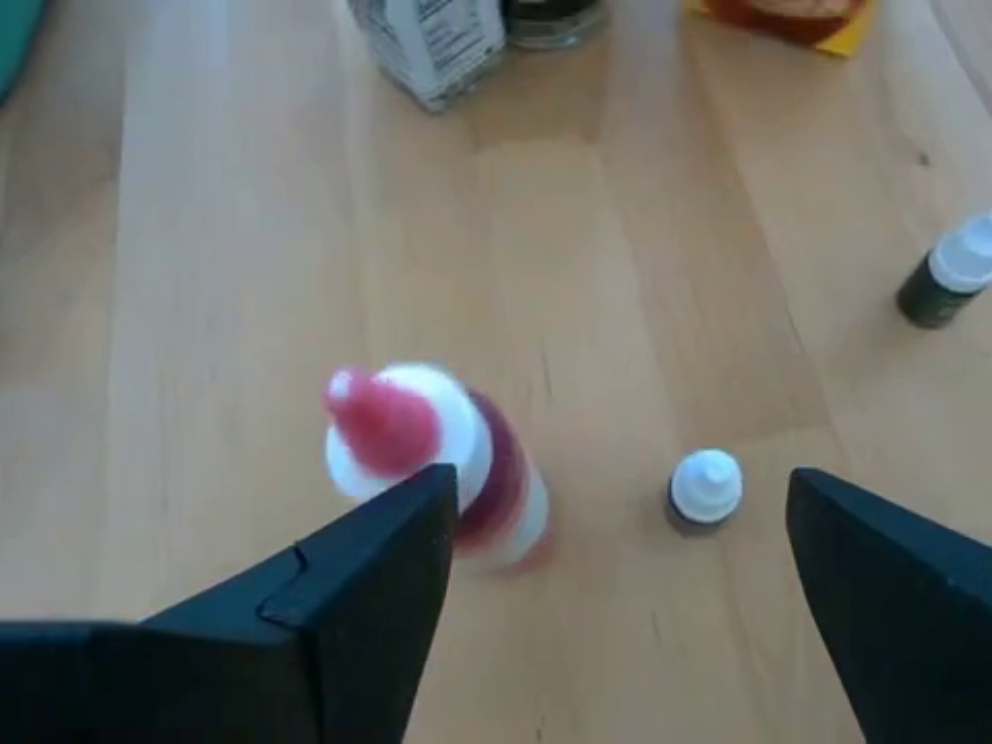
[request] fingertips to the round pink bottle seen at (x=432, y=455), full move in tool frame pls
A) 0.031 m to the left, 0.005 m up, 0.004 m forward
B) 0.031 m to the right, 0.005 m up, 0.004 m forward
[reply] A)
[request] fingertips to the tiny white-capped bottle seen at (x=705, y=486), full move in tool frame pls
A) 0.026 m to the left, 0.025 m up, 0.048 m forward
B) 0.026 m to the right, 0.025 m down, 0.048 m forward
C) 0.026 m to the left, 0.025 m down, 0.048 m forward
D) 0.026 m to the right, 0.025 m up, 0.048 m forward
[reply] B)
